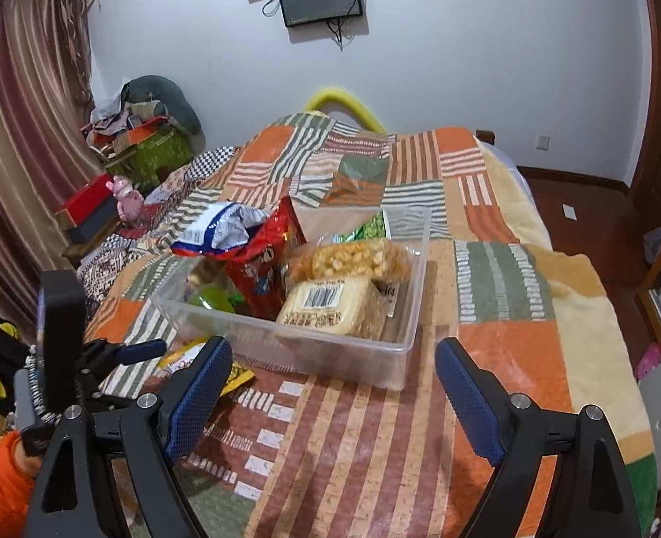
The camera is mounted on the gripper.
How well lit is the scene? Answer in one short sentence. The room is lit well enough to see the main items clearly.
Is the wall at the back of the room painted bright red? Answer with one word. No
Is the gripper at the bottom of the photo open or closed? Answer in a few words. It is open.
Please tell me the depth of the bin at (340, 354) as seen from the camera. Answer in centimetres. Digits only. 19.1
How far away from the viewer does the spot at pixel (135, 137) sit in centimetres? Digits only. 121.2
